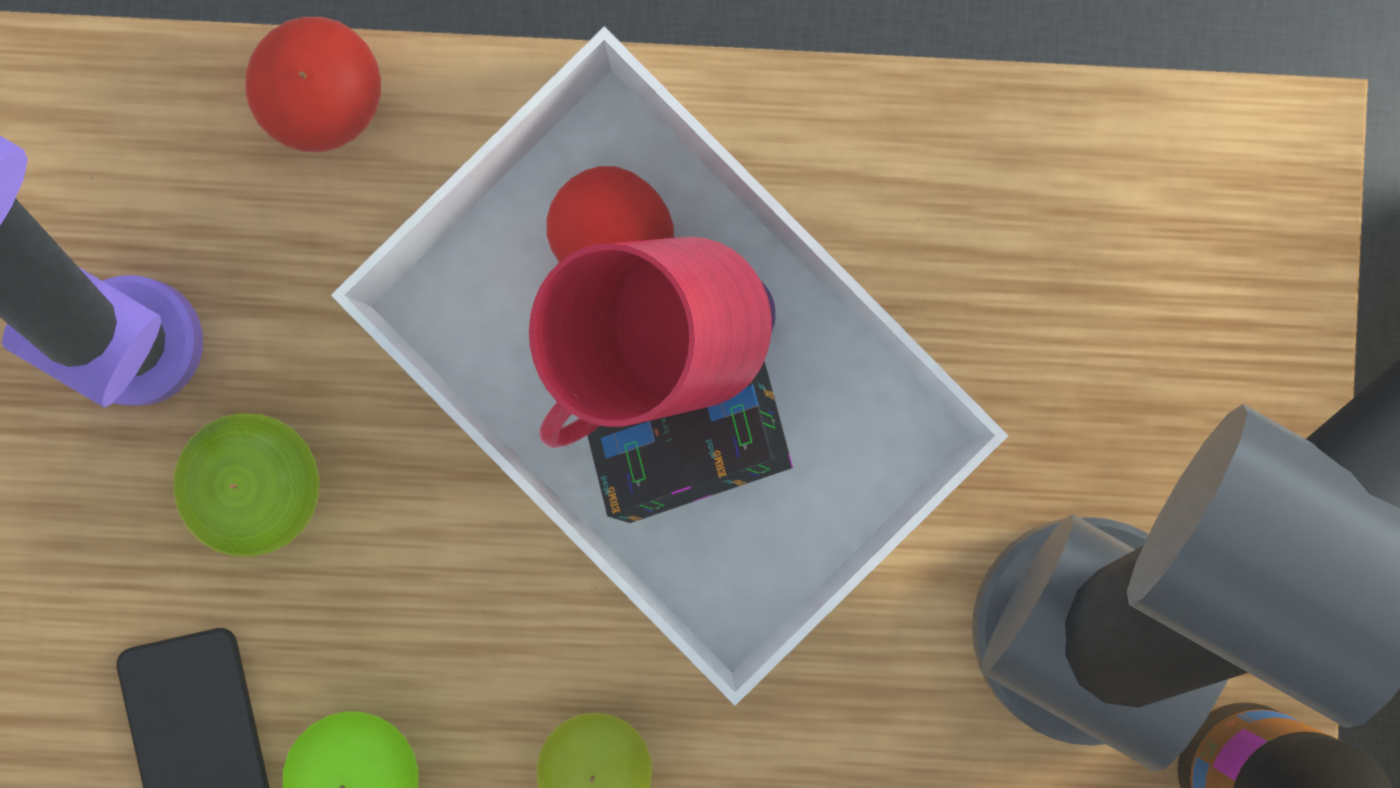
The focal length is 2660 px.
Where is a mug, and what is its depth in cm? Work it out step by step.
Location: (640, 333)
Edge pixels: (532, 358), (766, 294)
Span in the image = √((766 - 532)² + (358 - 294)²) = 243 px
Actual span ≈ 13.1 cm
Depth = focal length · actual span / span in the image = 2660 · 13.1 / 243 = 143.4 cm
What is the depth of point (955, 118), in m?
1.511
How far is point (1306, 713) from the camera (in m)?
1.506
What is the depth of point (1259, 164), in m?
1.511
